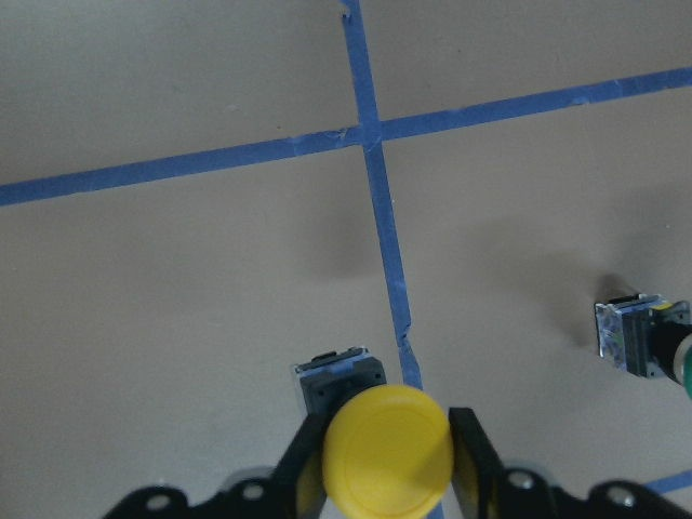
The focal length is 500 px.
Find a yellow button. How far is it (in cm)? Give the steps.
Location: (387, 456)
Opposite edges: (323, 451), (452, 451)
Size in pixels = 452 − 323 = 129 px
Real size ≈ 3.6 cm
Distance from the camera = focal length × real size / size in pixels = 500 × 3.6 / 129 = 14.0 cm
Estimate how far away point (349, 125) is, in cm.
25.6
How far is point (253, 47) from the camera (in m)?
0.25
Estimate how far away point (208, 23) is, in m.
0.24
